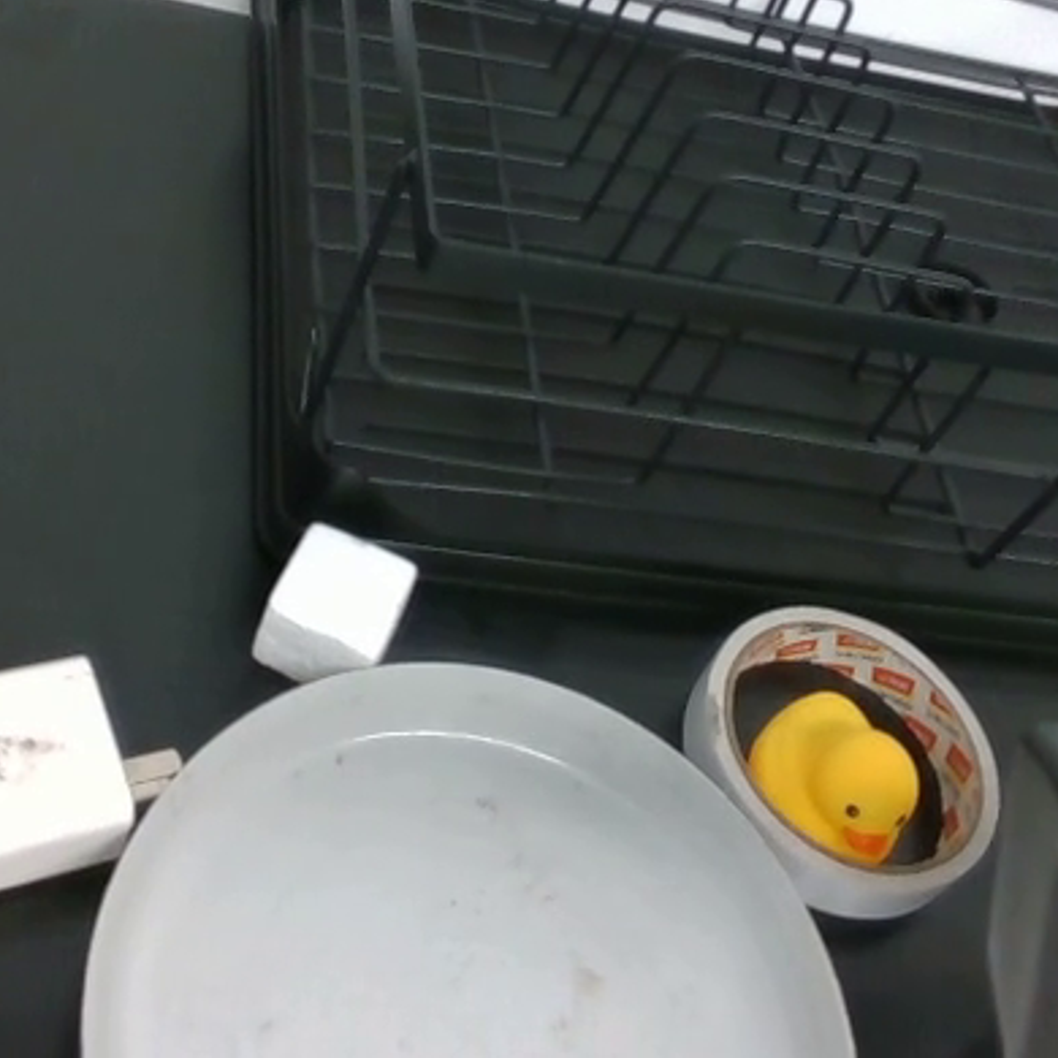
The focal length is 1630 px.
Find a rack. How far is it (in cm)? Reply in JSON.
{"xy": [576, 109], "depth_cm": 68.5}
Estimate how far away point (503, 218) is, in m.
0.62
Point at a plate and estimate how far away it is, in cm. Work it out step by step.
Position in the image: (419, 861)
Opposite edges: (120, 861), (774, 861)
Size in the image = 774 - 120 = 654 px
Actual size ≈ 17.6 cm
Depth = focal length · actual size / size in the image = 1630 · 17.6 / 654 = 43.9 cm
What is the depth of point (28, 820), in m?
0.39
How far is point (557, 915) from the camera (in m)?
0.44
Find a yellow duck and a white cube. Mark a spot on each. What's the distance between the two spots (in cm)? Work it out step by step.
Yellow duck: at (828, 771), depth ≈ 47.2 cm
White cube: at (340, 595), depth ≈ 44.9 cm
Offset in the image plane ≈ 14.8 cm
Depth offset = 47.2 - 44.9 = 2.3 cm
Distance = √(offset in the image plane² + depth offset²) = √(14.8² + 2.3²) = 15.0 cm
